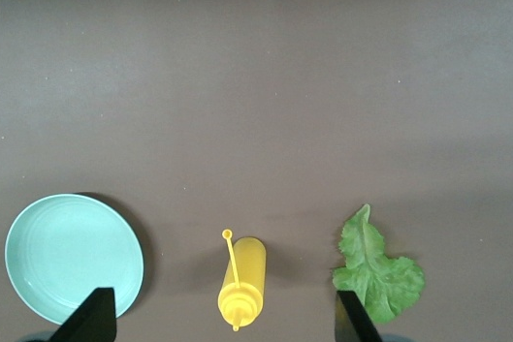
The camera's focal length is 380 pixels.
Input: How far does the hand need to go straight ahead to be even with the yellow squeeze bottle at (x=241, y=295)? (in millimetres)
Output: 210
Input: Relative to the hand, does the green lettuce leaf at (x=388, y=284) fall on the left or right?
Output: right
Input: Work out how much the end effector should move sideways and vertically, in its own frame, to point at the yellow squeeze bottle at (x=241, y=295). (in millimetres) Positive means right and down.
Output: [1, 102]
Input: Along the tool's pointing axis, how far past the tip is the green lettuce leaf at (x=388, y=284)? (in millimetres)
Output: 334
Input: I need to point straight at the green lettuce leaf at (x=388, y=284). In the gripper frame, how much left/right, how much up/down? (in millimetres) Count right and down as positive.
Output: [200, 148]
